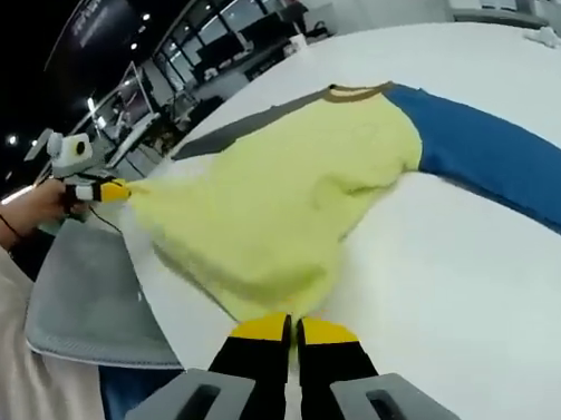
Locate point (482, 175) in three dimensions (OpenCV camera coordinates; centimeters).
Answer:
(17.6, -3.0, 14.9)

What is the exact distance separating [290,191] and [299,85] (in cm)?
41.0

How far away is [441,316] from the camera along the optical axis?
0.113m

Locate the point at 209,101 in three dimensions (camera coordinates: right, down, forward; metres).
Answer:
(-0.884, -1.320, 2.586)

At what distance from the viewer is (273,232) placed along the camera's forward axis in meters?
0.217

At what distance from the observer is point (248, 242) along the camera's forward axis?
220 millimetres

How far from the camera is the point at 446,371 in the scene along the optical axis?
88 mm

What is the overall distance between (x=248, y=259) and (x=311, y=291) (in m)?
0.066

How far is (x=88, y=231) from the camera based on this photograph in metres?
0.410

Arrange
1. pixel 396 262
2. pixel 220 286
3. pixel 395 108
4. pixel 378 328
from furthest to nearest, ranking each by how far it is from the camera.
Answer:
pixel 395 108
pixel 220 286
pixel 396 262
pixel 378 328

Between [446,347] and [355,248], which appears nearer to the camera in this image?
[446,347]

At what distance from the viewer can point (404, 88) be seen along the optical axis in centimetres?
29.4

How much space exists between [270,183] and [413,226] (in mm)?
171

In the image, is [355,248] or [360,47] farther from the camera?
[360,47]

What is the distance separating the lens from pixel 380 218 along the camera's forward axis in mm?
186

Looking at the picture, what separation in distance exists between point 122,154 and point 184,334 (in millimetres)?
760

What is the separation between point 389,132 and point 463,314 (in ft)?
0.690

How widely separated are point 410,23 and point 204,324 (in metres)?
2.849

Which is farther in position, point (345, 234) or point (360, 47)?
point (360, 47)

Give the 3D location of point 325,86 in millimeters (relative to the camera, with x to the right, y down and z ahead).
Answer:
(94, -266, 451)

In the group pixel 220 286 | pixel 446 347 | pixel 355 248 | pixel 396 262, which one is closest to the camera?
pixel 446 347

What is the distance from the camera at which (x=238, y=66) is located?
203.0cm

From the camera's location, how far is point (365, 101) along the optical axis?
316mm
